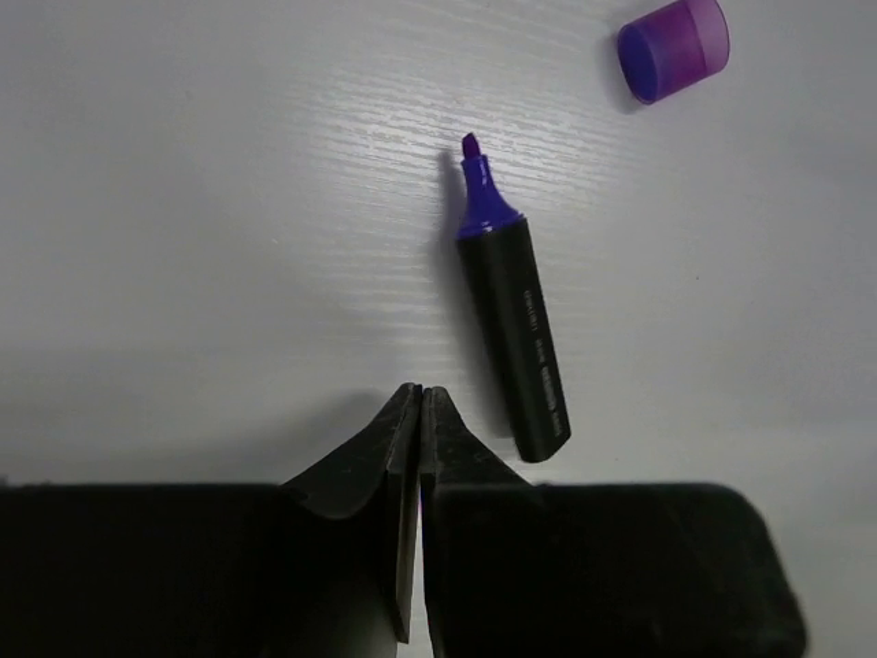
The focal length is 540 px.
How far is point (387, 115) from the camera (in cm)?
15.2
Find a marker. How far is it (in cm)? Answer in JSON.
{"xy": [495, 246], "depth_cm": 15.2}
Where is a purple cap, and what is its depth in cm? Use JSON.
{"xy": [674, 47], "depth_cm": 16.5}
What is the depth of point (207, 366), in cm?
14.4
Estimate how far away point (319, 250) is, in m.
0.150
